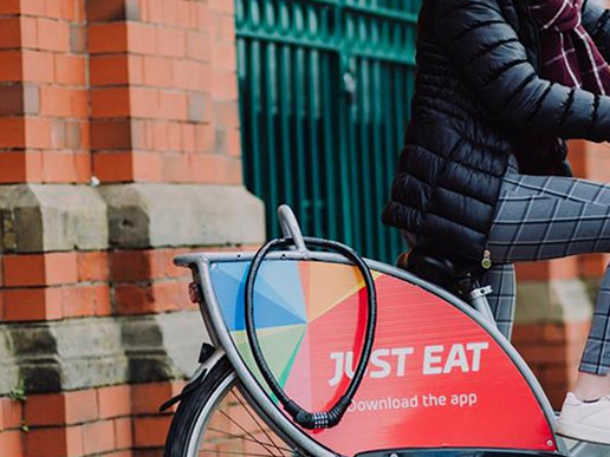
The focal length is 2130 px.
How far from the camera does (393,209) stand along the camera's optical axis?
4841 millimetres

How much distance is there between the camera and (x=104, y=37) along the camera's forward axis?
625 cm

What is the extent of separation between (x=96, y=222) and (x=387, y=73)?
3010 millimetres

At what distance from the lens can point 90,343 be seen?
602cm

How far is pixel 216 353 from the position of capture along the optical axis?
4.54m

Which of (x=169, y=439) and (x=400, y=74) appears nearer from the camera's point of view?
(x=169, y=439)

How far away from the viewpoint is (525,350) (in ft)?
32.2

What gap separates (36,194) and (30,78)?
33 centimetres

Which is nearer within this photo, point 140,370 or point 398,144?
point 140,370

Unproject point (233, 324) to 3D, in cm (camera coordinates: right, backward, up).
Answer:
(-15, -454, -20)

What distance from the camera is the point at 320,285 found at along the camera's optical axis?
4.65m

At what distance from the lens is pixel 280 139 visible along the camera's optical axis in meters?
7.91

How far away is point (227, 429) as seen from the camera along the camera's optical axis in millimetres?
5834

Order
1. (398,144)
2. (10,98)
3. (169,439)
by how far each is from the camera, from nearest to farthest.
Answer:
(169,439) < (10,98) < (398,144)

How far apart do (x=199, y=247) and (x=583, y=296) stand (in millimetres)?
3958

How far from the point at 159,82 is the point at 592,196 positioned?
1961 millimetres

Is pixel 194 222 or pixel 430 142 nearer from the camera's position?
pixel 430 142

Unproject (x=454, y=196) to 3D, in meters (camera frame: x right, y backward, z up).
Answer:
(0.34, -4.76, 0.07)

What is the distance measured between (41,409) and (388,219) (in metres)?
1.44

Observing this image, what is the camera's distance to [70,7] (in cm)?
619

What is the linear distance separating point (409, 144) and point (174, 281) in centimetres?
160

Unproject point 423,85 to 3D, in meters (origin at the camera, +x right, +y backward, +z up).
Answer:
(0.27, -4.88, 0.33)

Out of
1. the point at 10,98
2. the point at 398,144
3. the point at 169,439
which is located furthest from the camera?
the point at 398,144
